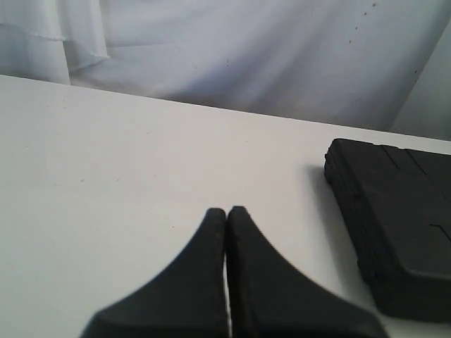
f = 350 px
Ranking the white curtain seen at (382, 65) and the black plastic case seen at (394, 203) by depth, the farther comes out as the white curtain.
